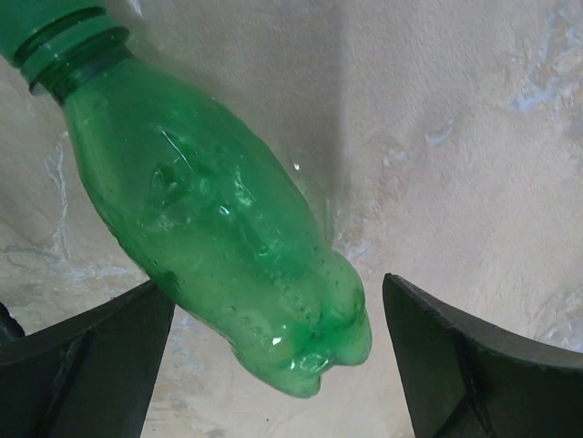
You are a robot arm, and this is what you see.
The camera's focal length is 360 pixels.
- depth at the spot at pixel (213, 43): 5 in
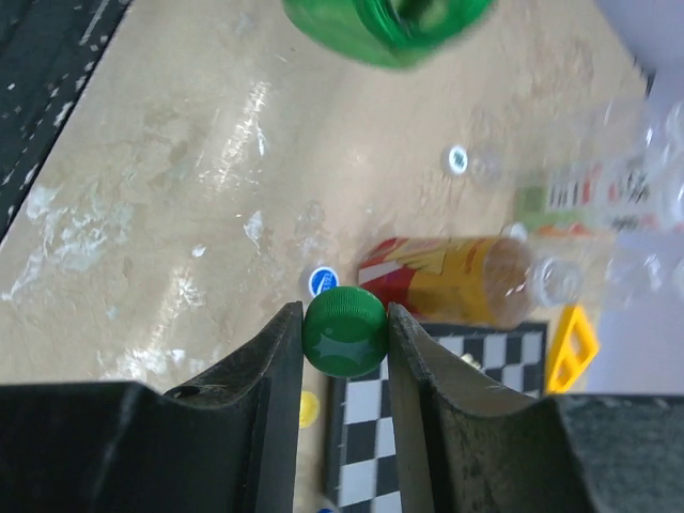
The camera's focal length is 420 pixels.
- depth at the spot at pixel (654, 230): 16 in
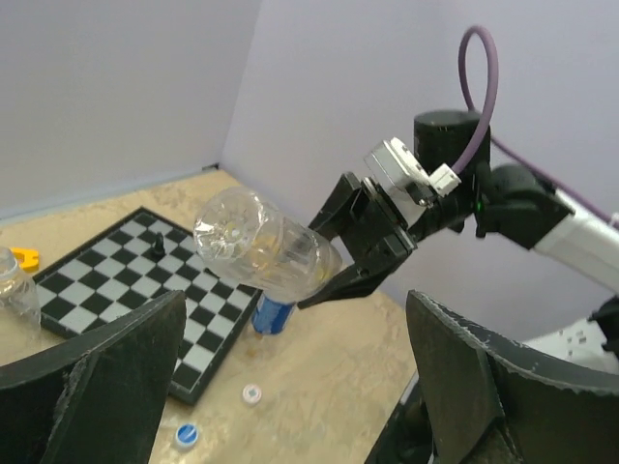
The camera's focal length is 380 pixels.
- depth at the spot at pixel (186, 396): 20 in
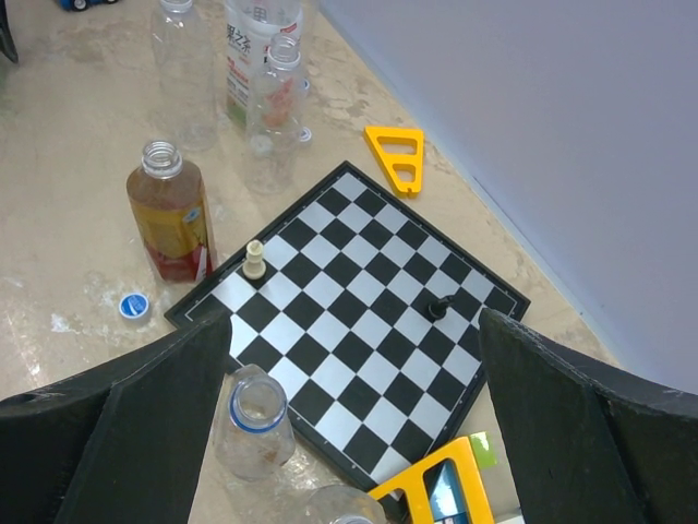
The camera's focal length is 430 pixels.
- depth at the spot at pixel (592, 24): 18 in
